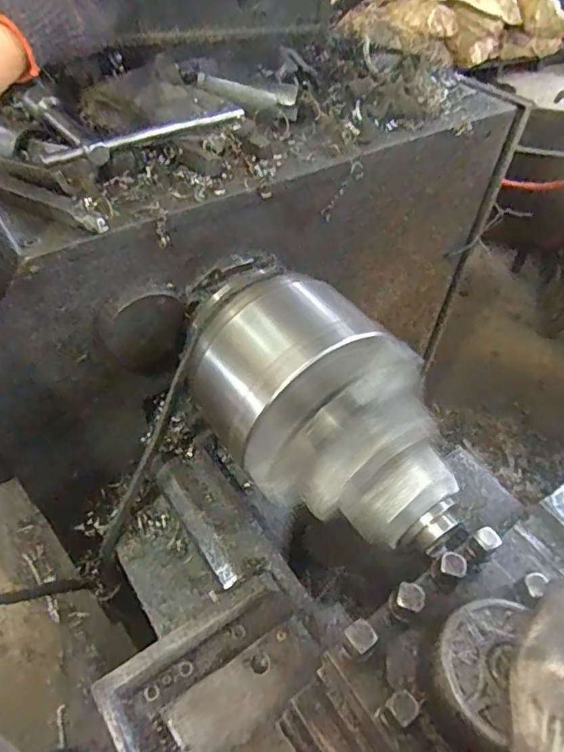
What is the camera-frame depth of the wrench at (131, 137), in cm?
53.1
